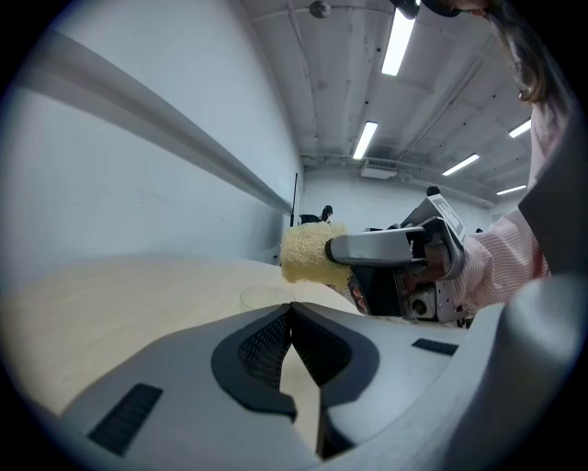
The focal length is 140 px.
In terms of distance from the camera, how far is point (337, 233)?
0.14 metres

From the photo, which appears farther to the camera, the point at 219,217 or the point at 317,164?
the point at 317,164

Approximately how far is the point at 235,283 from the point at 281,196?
199.4 centimetres

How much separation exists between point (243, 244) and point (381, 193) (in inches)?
164.56

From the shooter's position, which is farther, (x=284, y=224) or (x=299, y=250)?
(x=284, y=224)

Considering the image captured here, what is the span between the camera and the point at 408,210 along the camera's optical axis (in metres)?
3.53

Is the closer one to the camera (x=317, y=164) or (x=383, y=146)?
(x=383, y=146)

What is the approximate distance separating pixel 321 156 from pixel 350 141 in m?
0.91

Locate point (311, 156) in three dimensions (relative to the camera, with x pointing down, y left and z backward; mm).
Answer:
(-2143, -558, -3537)

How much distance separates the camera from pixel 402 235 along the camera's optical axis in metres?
0.12

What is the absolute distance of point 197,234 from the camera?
890mm

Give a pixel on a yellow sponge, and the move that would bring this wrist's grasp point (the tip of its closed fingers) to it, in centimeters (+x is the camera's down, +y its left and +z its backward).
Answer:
[307, 253], offset (-3.3, -0.8, -3.3)

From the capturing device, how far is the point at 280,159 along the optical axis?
2.02m

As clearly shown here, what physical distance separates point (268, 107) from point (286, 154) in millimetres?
939

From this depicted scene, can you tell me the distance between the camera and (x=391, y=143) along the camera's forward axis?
8.462 feet

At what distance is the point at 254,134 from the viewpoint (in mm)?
1194

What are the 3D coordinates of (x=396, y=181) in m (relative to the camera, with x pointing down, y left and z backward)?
(-1.632, -3.262, -3.572)

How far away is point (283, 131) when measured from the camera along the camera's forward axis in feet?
6.45
